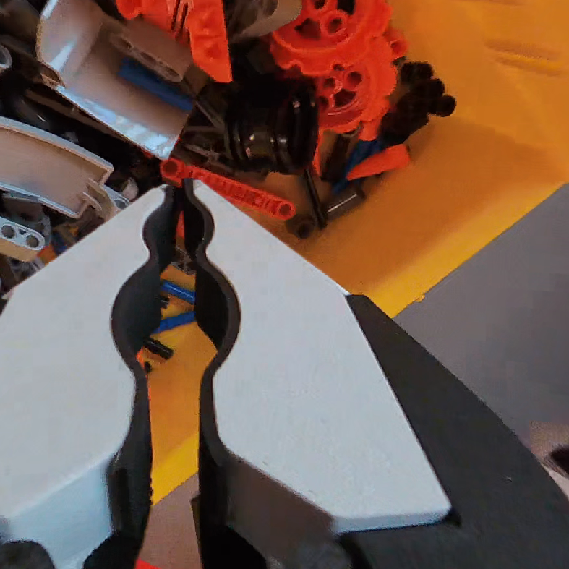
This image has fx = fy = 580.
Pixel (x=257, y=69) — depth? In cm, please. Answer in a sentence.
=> The camera sees pixel (x=257, y=69) at a depth of 16.7 centimeters.
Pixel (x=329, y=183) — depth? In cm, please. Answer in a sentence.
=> The camera sees pixel (x=329, y=183) at a depth of 22.8 centimeters.
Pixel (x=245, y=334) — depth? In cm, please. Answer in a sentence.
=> The camera sees pixel (x=245, y=334) at a depth of 9.0 centimeters.
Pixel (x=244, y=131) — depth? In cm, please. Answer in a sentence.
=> The camera sees pixel (x=244, y=131) at a depth of 17.5 centimeters.
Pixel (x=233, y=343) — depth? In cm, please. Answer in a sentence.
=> The camera sees pixel (x=233, y=343) at a depth of 8.8 centimeters.
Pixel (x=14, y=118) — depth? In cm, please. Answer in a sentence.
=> The camera sees pixel (x=14, y=118) at a depth of 15.6 centimeters.
